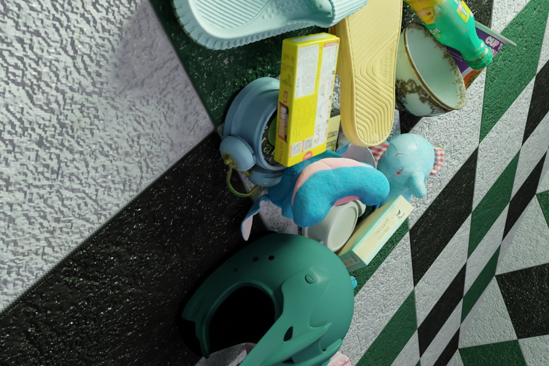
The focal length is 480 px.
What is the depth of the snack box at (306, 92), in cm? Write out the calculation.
Edge pixels: (311, 34), (296, 163)
Physical size ~ 15.7 cm
Size in pixels = sqrt((311 - 296)**2 + (163 - 34)**2) = 130 px
Depth = focal length * physical size / size in pixels = 480 * 15.7 / 130 = 58.0 cm
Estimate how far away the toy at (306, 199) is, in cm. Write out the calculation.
Edge pixels: (241, 227), (387, 178)
Physical size ~ 21.2 cm
Size in pixels = sqrt((387 - 241)**2 + (227 - 178)**2) = 154 px
Depth = focal length * physical size / size in pixels = 480 * 21.2 / 154 = 66.1 cm
